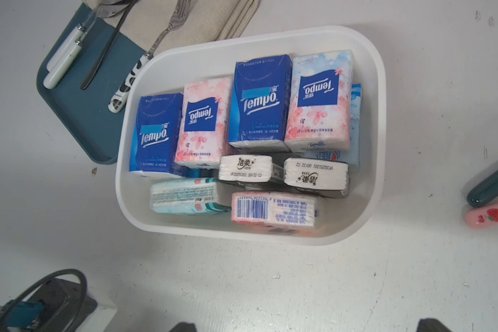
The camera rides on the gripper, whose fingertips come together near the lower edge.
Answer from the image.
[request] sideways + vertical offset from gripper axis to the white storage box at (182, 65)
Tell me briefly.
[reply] Go 4.4 inches to the left and 3.4 inches up.
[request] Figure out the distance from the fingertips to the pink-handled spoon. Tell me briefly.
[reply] roughly 7.9 inches
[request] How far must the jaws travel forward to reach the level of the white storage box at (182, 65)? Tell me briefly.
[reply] 8.2 inches ahead.
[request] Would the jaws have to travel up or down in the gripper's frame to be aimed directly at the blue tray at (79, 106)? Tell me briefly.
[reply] You'd move up.
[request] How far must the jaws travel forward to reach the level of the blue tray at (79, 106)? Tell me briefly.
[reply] Around 11.4 inches to go.
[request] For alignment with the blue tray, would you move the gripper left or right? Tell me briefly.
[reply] My answer: left.
